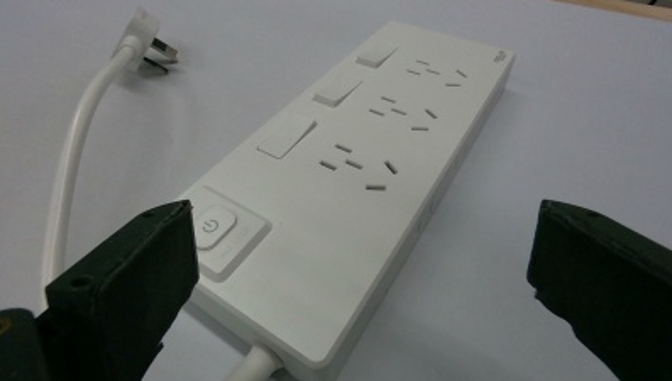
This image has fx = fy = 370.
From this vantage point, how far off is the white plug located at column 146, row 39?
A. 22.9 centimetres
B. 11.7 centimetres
A
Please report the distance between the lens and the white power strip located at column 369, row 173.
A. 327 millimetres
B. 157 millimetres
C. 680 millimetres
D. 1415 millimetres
B
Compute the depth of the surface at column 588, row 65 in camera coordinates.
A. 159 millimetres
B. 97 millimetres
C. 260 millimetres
C
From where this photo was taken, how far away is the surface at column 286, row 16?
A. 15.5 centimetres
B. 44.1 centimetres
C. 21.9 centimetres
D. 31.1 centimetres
D
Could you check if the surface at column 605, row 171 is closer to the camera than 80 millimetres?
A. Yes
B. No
B
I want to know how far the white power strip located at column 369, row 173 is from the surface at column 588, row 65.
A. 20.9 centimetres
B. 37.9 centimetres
A
